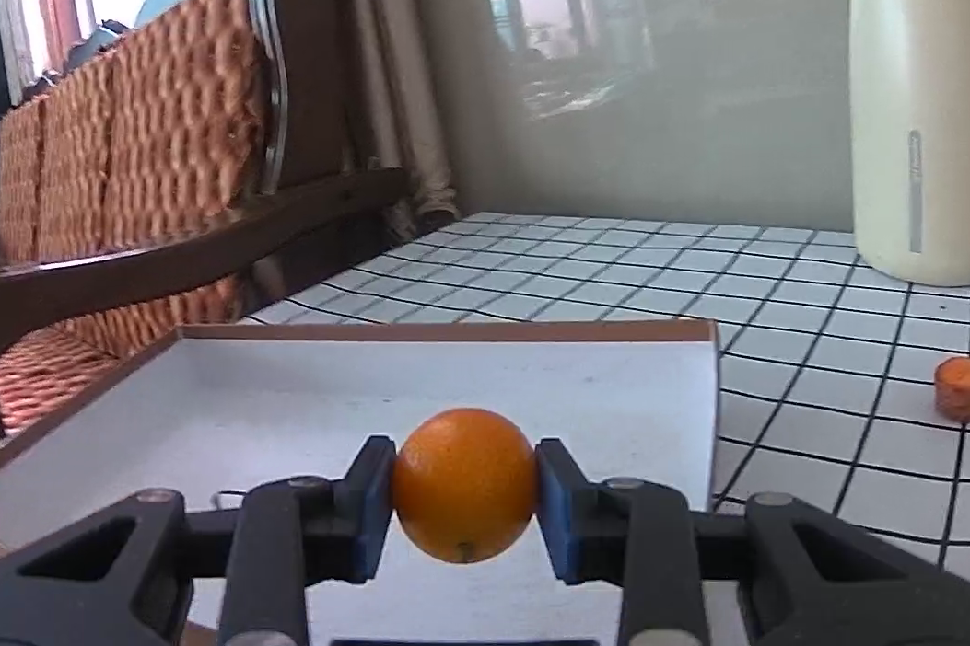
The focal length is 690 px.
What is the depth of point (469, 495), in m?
0.117
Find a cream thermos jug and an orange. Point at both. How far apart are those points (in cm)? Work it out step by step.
Cream thermos jug: at (934, 71), depth ≈ 34.0 cm
Orange: at (463, 486), depth ≈ 11.7 cm
Gap across the image ≈ 33.8 cm
Depth gap = 34.0 - 11.7 = 22.3 cm
Straight-line distance = √(gap across the image² + depth gap²) = √(33.8² + 22.3²) = 40.5 cm
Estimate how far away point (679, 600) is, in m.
0.064
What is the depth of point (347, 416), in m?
0.368
